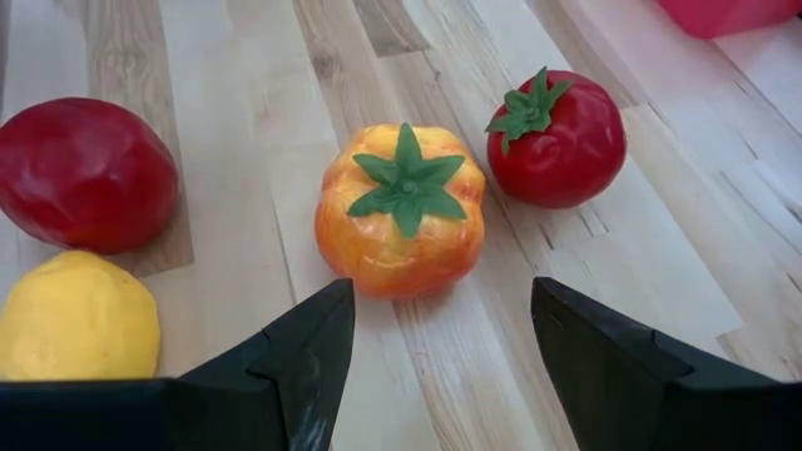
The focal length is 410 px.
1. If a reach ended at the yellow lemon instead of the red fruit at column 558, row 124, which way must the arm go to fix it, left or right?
right
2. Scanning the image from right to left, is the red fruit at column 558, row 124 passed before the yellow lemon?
yes
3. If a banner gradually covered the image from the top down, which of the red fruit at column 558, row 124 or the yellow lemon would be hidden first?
the red fruit
